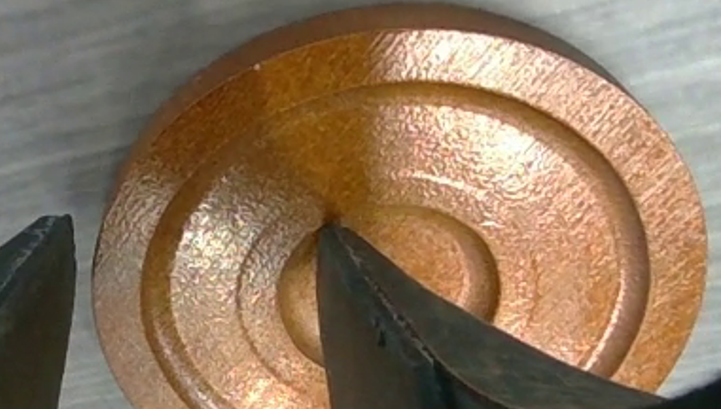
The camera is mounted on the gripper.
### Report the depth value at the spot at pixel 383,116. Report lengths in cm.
13.4 centimetres

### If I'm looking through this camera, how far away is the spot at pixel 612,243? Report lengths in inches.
6.0 inches

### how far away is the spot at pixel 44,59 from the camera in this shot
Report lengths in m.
0.133 metres

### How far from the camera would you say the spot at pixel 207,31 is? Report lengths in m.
0.134 metres

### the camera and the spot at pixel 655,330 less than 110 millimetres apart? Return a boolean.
false

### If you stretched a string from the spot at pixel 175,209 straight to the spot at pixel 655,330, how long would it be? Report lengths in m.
0.091 metres

